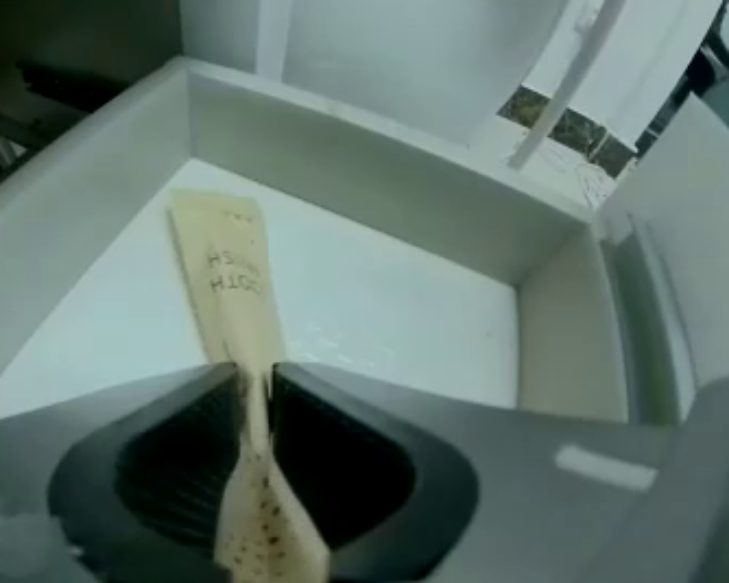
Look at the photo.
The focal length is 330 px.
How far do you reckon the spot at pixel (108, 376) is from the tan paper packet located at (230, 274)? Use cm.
about 6.5 centimetres
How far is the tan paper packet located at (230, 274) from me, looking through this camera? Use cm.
about 13.2 centimetres
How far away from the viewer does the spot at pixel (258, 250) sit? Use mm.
about 148 millimetres
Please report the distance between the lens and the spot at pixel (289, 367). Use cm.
about 11.2 centimetres
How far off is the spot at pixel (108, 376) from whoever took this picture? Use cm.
about 10.5 centimetres
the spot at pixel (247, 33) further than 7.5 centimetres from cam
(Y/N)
Y
